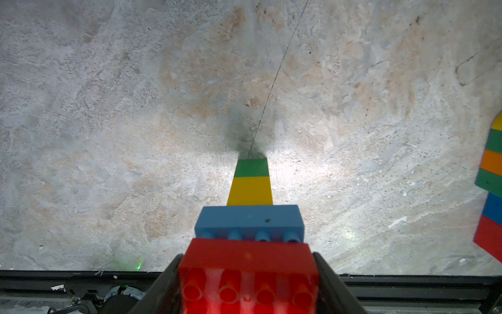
Euclidean distance to the red brick at pixel <246, 288> from fingertips (inches)	0.7
